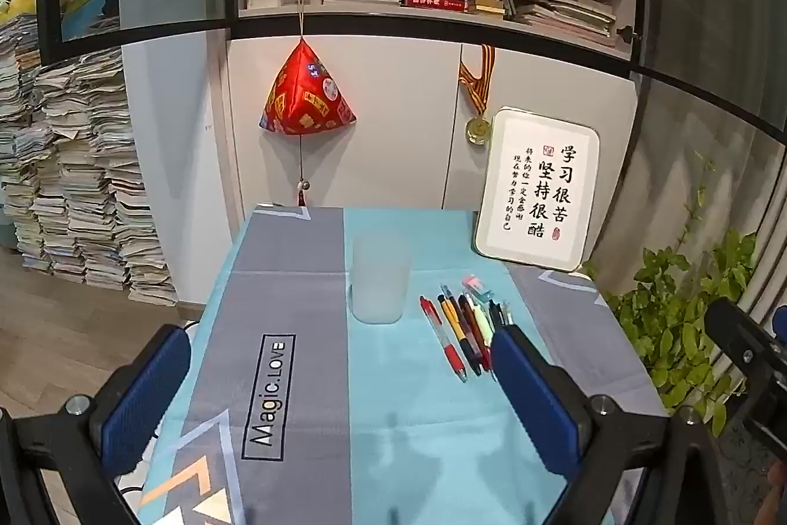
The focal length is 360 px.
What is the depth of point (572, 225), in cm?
49.3
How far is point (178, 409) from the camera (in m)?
0.305
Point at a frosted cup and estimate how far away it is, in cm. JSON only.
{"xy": [380, 269], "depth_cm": 38.3}
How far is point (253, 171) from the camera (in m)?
0.864
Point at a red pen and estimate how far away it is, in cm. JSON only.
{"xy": [455, 361], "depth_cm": 37.1}
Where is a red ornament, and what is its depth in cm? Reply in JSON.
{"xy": [305, 102], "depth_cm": 62.9}
